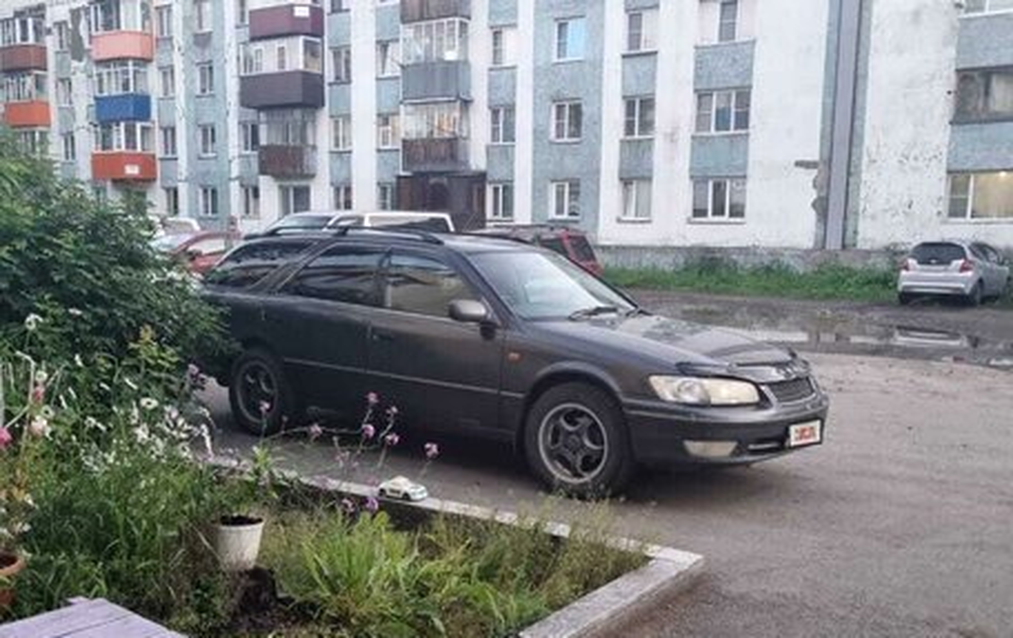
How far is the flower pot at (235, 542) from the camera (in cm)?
364.8
